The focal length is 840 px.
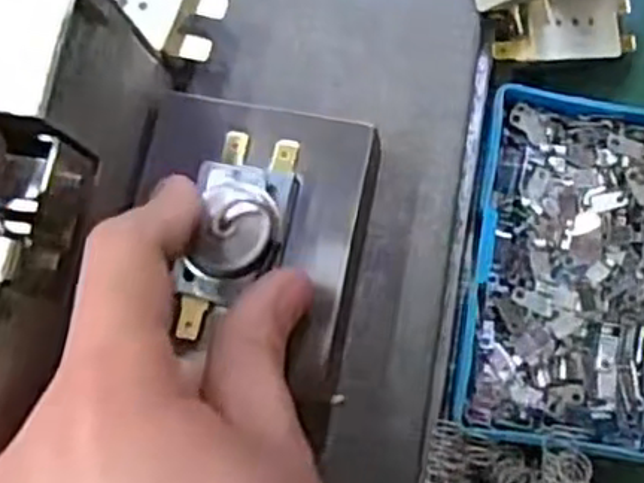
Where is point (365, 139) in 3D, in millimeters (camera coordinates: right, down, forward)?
(14, -31, 256)

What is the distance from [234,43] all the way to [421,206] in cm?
8.6

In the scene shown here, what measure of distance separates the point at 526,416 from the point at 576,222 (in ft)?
0.22

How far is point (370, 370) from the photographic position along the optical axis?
269mm

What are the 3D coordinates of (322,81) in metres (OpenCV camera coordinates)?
(0.000, -0.055, 0.285)

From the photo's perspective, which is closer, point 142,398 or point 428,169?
point 142,398

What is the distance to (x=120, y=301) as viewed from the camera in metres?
0.19

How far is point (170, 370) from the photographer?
0.610 feet

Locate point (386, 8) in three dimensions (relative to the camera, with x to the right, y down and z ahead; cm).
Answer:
(2.2, -8.1, 28.6)

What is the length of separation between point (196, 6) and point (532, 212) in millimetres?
133

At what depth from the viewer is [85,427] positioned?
17.7cm

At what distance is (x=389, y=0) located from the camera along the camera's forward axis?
286 mm

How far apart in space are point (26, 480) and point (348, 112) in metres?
0.15

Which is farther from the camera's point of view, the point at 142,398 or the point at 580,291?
the point at 580,291

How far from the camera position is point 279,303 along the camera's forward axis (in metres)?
0.23

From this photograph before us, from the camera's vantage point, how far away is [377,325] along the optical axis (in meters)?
0.27

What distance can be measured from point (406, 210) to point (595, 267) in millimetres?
71

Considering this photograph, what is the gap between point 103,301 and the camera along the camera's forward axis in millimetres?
190

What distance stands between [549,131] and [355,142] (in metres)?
0.08

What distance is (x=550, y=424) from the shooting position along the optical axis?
0.27 metres
